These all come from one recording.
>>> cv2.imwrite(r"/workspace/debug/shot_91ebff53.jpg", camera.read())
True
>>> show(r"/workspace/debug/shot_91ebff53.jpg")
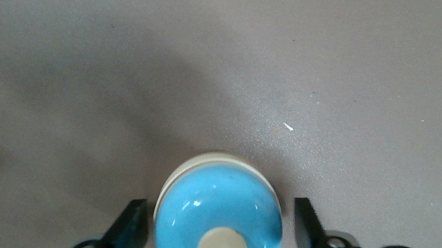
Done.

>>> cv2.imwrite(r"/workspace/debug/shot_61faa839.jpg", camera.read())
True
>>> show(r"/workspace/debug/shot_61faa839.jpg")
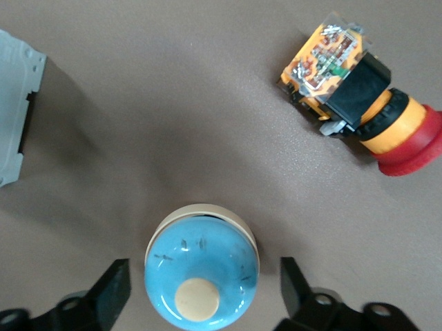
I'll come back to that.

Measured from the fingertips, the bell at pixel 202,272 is 0.04 m away.
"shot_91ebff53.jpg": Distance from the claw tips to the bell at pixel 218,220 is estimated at 0.04 m.
